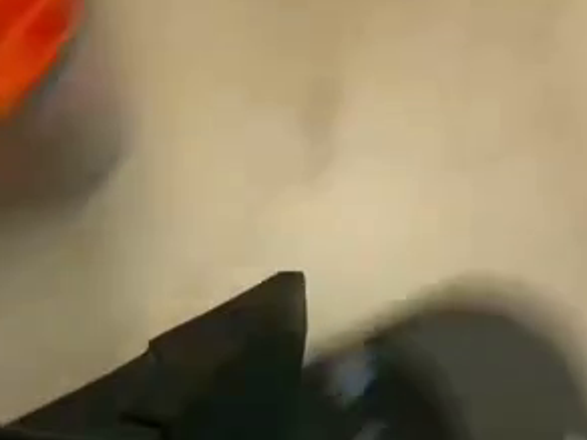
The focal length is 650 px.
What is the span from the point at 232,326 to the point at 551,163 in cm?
16.2

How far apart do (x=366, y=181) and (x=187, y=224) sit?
2.19 inches

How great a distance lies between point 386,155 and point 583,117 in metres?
0.073

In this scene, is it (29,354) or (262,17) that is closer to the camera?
(29,354)

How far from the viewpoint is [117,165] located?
20.6 centimetres

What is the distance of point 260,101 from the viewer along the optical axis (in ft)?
0.695

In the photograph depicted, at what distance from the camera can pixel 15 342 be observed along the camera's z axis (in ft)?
0.644

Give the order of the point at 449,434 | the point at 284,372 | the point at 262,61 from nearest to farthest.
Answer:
the point at 284,372, the point at 449,434, the point at 262,61

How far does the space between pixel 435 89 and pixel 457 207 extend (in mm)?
41

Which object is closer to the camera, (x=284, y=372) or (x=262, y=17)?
(x=284, y=372)

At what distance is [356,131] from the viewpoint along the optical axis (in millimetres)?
211

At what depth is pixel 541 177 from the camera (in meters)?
0.210

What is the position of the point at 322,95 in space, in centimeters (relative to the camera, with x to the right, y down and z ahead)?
(1.0, -4.1, 21.3)

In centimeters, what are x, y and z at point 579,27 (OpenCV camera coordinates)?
(10.4, -7.0, 22.1)

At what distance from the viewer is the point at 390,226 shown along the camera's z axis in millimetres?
205

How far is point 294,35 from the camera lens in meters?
0.217

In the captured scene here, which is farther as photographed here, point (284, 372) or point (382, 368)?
point (382, 368)

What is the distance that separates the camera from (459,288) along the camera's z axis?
202 millimetres

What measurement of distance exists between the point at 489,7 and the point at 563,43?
0.099 ft

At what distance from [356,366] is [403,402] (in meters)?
0.017

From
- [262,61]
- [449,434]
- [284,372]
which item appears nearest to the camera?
[284,372]

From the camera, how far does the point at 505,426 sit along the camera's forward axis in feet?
0.635

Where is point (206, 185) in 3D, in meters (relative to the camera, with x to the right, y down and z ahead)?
(-0.025, -0.011, 0.206)
